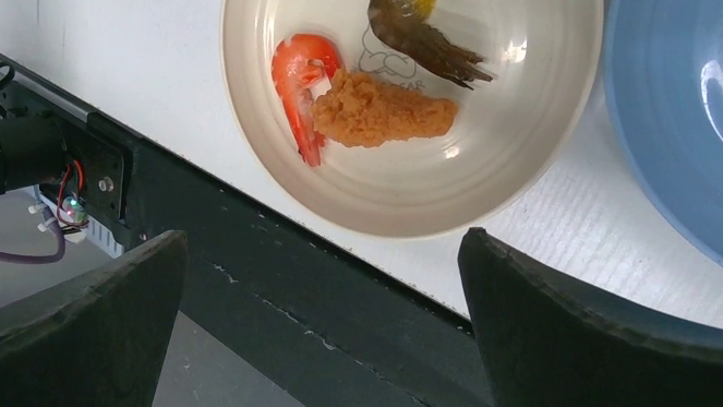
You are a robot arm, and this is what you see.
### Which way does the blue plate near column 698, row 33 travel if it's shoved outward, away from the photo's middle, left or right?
right

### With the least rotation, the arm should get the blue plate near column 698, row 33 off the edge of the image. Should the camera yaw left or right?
left

